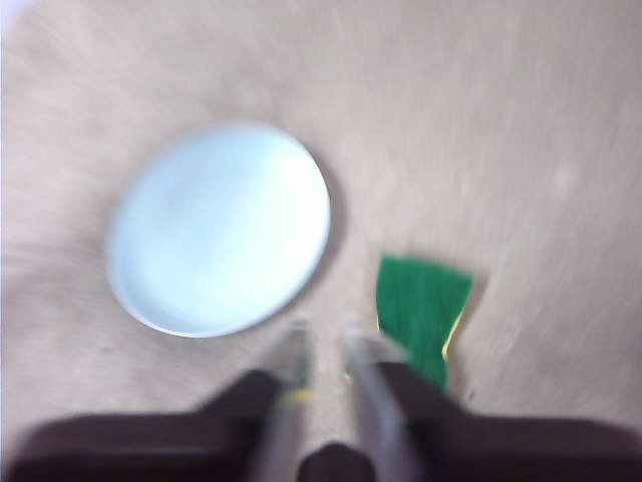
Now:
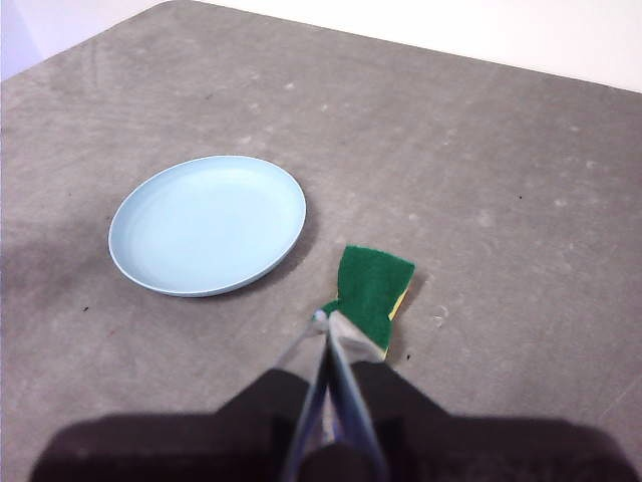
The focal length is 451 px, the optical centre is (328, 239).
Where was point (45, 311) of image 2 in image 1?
[66, 357]
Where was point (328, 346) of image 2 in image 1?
on the gripper
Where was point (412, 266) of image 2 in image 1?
[469, 280]
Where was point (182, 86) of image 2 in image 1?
[167, 31]
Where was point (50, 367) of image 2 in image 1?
hidden
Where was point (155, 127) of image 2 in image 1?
[145, 95]
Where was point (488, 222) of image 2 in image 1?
[568, 184]
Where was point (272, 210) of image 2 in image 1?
[289, 202]
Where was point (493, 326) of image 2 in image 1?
[580, 344]
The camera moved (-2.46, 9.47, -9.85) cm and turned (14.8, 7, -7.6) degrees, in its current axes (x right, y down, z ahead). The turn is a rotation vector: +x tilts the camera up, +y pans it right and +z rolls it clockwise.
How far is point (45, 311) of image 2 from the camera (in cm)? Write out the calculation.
In image 1: (66, 357)
Lens distortion: small
Corrected for the turn = (66, 357) rotated by (-14.8, -7, 7.6) degrees = (-73, 463)
Disparity in y = 463 - 311 = 152 px
Pixels from centre = 463 - 239 = 224 px
Depth = (focal length * move down - pixels from centre * move ahead) / disparity = (451 * 9.47 - 224 * (-9.85)) / 152 = (4270.97 - (-2206.4)) / 152 = 6477.37 / 152 = 42.6 cm
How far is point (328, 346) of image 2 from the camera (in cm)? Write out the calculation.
In image 1: it moves with the camera, so can't triangulate
Depth: about 11.3 cm
